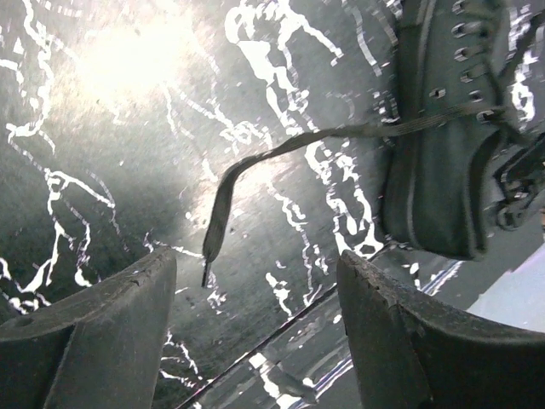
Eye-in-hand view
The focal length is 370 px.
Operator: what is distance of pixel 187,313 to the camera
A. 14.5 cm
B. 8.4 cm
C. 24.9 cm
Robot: C
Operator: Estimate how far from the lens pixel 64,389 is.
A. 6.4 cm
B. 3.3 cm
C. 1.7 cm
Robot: A
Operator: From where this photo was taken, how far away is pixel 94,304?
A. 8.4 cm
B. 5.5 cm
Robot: A
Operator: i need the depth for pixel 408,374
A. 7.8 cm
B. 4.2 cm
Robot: A
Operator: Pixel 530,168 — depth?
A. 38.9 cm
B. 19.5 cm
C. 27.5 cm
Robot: A
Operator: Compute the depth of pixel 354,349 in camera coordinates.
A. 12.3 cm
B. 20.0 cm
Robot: A
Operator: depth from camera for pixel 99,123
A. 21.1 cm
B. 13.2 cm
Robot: A
